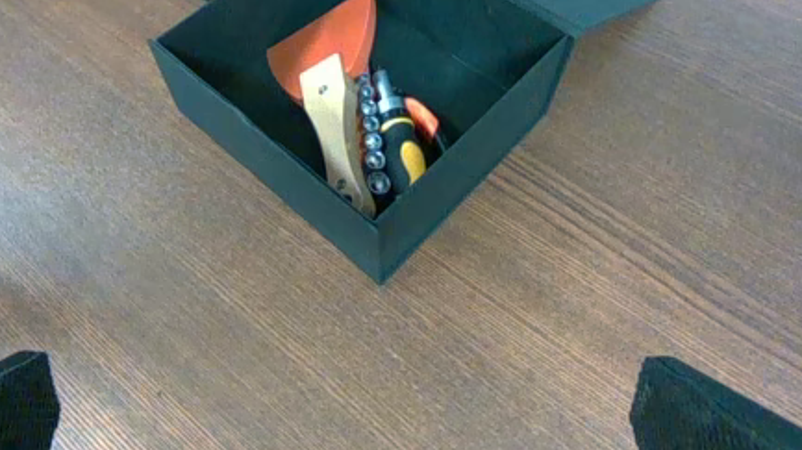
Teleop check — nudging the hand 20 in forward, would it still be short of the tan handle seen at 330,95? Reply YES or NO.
NO.
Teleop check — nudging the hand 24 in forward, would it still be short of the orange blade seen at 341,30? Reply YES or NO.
NO.
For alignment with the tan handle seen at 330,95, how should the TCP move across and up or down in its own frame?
The in-plane displacement from the gripper axis to the tan handle seen at 330,95 amounts to 1.1 cm to the left and 5.4 cm down.
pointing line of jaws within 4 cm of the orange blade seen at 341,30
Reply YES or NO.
YES.
